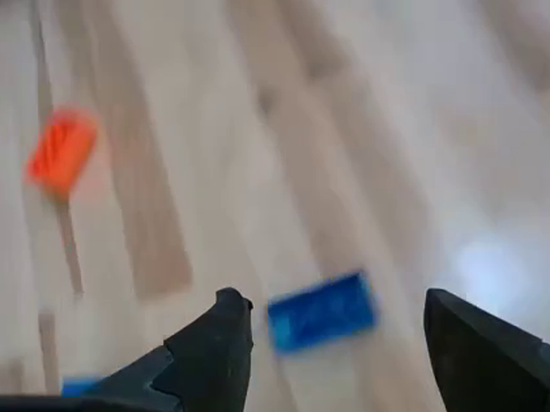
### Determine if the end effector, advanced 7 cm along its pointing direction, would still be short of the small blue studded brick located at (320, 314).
yes

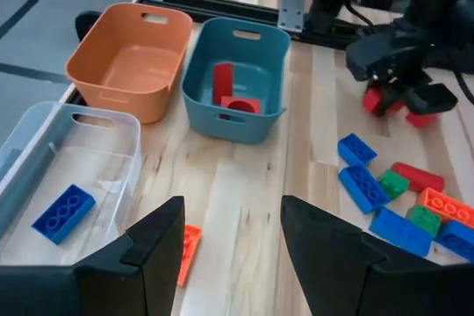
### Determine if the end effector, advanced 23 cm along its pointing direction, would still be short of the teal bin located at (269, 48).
yes

